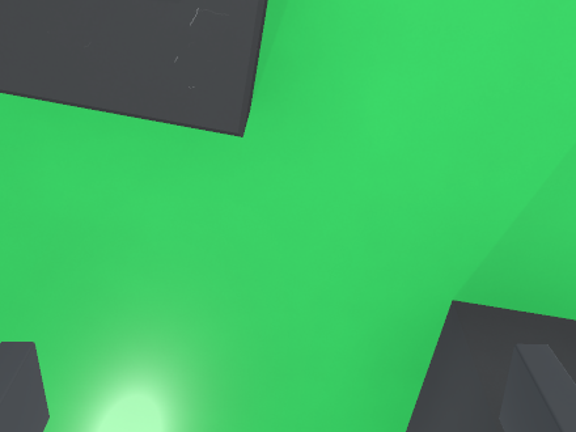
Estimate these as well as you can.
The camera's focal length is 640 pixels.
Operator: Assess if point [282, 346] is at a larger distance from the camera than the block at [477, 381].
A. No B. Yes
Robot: B
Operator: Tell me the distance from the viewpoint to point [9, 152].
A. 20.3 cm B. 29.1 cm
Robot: A
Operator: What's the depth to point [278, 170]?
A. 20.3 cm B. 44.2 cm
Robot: A
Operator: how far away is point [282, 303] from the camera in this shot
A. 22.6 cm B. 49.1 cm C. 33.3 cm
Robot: A
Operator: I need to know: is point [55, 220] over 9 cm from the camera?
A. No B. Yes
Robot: B
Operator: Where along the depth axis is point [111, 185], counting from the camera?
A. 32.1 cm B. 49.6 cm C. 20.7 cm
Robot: C
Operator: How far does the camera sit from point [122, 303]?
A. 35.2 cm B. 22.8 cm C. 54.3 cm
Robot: B
